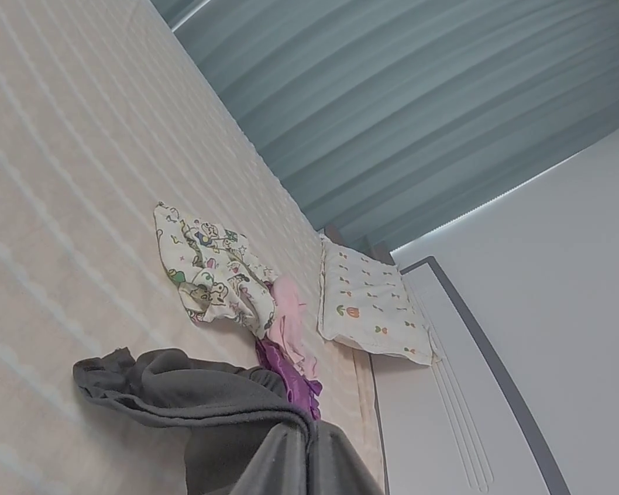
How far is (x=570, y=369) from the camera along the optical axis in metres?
0.64

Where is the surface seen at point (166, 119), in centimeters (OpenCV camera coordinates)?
(-37.0, -34.0, 72.1)

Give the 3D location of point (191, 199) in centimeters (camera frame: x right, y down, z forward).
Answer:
(-25.9, -10.7, 64.3)

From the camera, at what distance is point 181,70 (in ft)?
3.29

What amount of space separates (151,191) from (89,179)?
133 mm

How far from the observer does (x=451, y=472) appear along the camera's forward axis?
2.010ft

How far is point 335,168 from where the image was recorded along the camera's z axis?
1690mm

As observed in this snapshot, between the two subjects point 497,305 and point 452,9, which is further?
point 452,9

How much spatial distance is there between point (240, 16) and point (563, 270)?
1895mm

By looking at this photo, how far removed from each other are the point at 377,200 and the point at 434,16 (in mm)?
1068

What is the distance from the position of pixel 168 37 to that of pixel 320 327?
4.218ft

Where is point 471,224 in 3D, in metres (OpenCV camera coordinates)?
(0.907, -0.139, 1.591)

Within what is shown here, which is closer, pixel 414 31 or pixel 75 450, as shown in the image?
pixel 75 450

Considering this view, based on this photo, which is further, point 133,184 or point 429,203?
point 429,203

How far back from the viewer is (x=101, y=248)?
36.7 cm

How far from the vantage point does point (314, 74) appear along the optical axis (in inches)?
58.36

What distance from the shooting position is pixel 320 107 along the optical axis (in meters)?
1.56

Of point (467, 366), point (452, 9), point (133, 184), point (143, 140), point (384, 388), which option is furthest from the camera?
point (452, 9)

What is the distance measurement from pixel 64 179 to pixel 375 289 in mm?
1075

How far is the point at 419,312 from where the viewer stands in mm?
1191

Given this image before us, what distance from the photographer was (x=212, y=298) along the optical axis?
44.5 cm

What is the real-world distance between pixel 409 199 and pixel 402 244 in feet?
0.94

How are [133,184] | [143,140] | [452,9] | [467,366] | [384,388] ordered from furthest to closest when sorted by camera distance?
[452,9], [384,388], [467,366], [143,140], [133,184]
